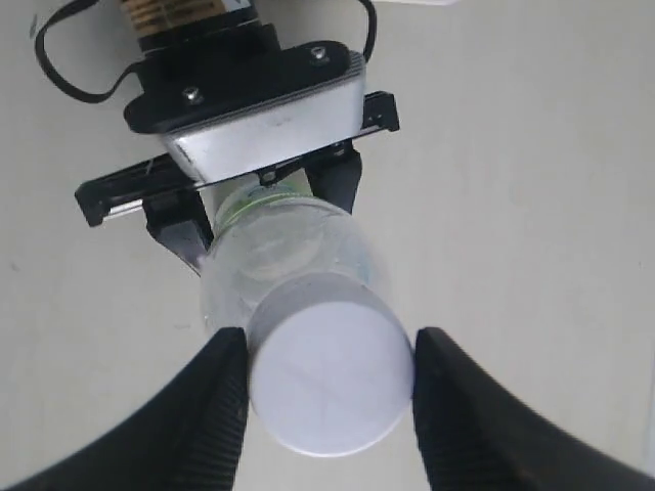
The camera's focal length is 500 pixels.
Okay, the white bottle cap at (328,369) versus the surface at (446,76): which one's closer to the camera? Of the white bottle cap at (328,369) and the surface at (446,76), the one in front from the camera's view is the white bottle cap at (328,369).
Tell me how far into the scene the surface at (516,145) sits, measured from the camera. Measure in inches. In camera coordinates, the surface at (516,145) has a depth of 15.1 inches.
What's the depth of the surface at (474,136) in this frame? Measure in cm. The surface at (474,136) sits 37.2 centimetres from the camera.
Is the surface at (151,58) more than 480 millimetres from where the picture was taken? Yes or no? no
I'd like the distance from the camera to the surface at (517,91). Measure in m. The surface at (517,91) sits 0.376 metres from the camera.
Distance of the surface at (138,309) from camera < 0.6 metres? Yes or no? yes
